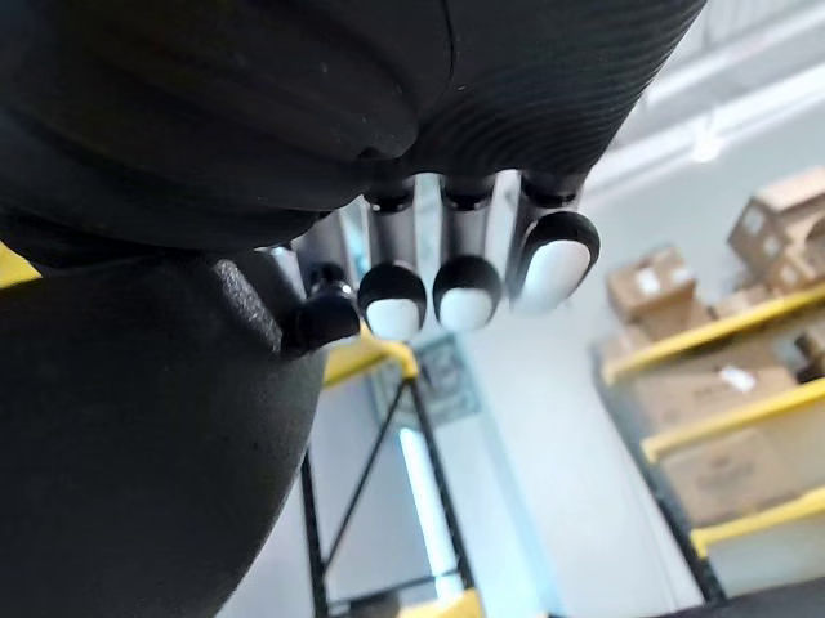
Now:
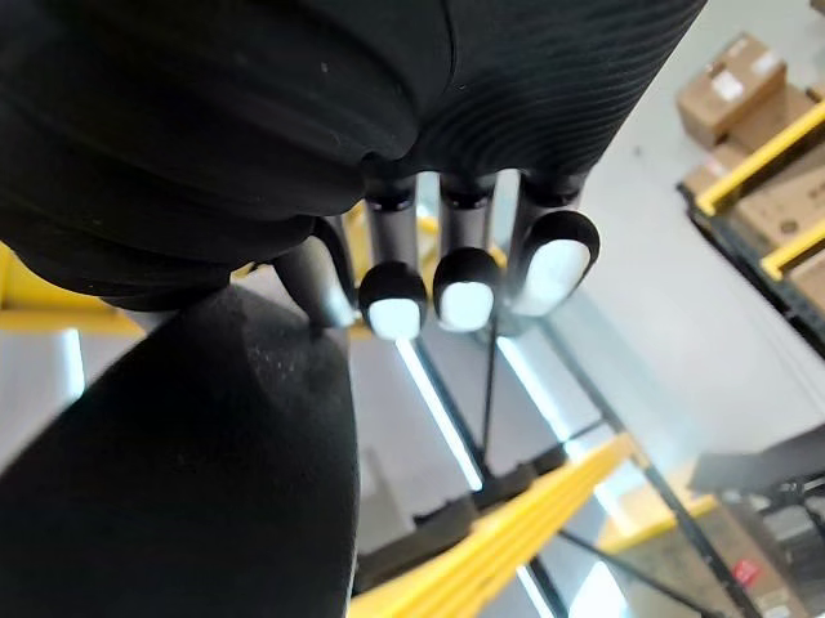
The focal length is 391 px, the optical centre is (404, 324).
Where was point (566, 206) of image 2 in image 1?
on the gripper
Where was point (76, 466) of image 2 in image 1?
on the gripper
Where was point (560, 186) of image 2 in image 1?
on the gripper
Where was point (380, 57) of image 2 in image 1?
on the gripper
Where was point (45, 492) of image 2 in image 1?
on the gripper
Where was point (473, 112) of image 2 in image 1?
on the gripper
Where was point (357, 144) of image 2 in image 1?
on the gripper
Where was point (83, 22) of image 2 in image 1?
on the gripper
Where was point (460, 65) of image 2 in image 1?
on the gripper
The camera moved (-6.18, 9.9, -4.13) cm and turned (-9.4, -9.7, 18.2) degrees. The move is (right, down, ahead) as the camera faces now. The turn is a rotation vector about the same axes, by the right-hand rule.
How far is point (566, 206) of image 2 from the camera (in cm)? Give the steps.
Same point in image 1: it moves with the camera, so can't triangulate
Depth by eye ≈ 10.4 cm
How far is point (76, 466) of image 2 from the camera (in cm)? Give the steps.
Same point in image 1: it moves with the camera, so can't triangulate
Depth by eye ≈ 5.5 cm
